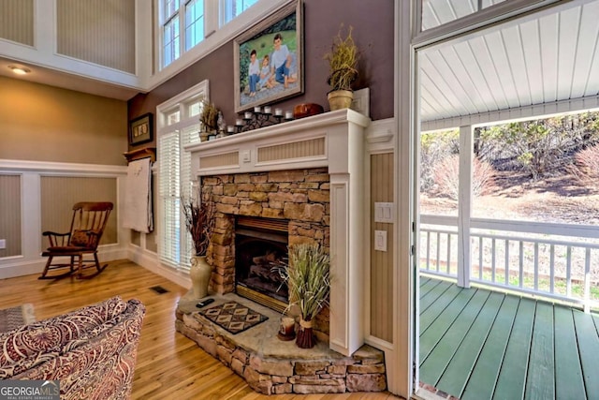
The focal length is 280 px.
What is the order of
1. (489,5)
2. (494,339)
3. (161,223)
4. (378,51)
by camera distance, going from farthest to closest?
(161,223)
(494,339)
(378,51)
(489,5)

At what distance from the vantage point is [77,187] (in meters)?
4.69

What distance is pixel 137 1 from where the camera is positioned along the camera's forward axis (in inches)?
182

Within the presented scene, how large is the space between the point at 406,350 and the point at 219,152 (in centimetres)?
229

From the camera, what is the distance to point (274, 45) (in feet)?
8.30

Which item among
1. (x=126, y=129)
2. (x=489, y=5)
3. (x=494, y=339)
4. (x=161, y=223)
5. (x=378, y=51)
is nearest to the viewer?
(x=489, y=5)

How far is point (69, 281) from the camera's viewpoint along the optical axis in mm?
3859

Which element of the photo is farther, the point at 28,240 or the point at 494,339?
the point at 28,240

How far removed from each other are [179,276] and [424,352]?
3.07 metres

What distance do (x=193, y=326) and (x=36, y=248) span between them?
371 centimetres

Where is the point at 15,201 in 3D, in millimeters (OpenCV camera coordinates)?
(-4233, 28, 4137)

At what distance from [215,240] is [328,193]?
1525mm

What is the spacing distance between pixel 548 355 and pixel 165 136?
4851 mm

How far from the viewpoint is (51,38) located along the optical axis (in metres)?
3.80

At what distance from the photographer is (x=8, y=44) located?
348cm

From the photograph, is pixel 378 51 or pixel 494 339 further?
pixel 494 339

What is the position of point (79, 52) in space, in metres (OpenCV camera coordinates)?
(-3.21, -2.14, 4.04)

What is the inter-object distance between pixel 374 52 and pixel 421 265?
345 cm

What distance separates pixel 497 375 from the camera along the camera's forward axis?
1.90 metres

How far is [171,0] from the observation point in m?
4.20

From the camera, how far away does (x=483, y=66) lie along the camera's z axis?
2.41 meters

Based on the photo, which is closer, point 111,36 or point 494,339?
point 494,339

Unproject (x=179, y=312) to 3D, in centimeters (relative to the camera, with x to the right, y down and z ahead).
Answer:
(-111, 103, 256)
